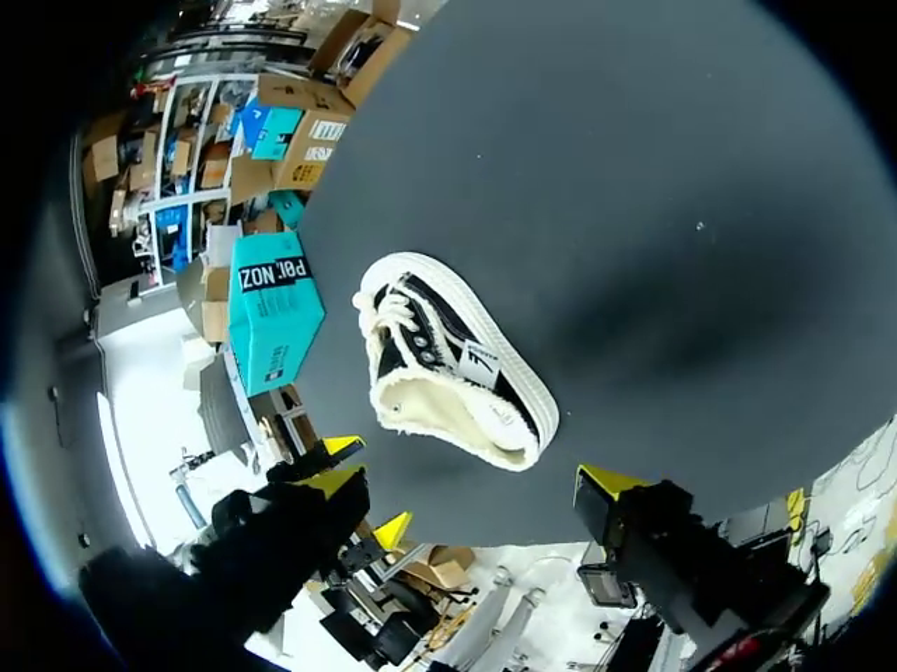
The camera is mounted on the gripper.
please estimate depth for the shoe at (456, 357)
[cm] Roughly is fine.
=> 25 centimetres
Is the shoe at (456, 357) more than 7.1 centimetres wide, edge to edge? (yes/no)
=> Yes
